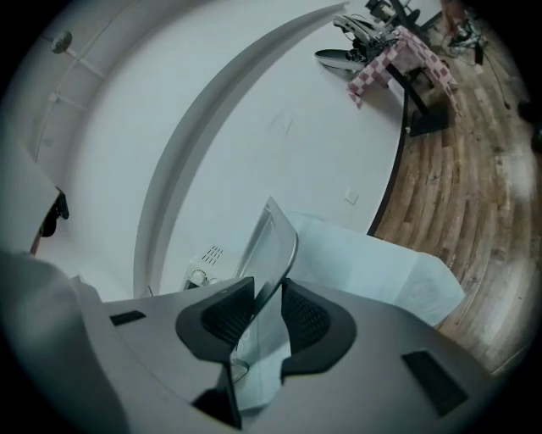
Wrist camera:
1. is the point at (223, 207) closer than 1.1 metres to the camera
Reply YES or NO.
YES.
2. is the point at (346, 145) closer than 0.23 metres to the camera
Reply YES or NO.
NO.
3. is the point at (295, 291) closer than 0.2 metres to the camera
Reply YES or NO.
YES.
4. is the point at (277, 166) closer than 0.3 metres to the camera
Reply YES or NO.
NO.
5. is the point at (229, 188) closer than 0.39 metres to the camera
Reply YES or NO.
NO.
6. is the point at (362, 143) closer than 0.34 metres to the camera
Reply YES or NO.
NO.
